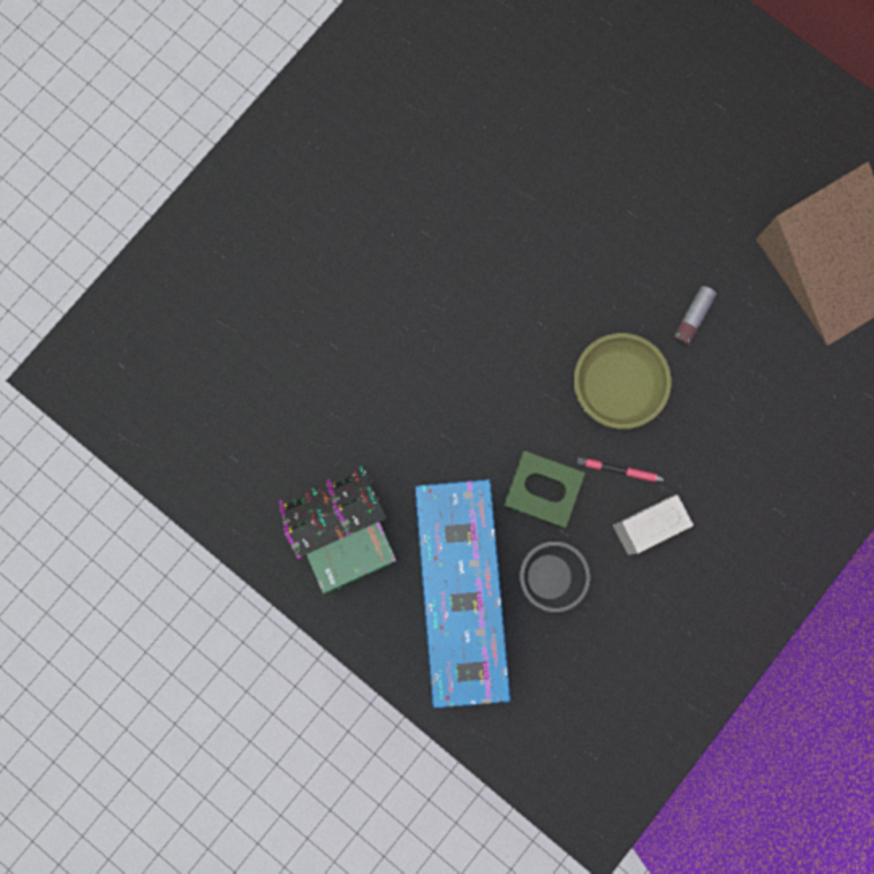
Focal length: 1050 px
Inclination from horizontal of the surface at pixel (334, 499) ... 58°
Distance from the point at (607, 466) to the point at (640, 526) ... 9 cm
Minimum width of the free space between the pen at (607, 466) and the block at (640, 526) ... 2 cm
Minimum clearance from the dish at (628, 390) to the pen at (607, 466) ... 4 cm
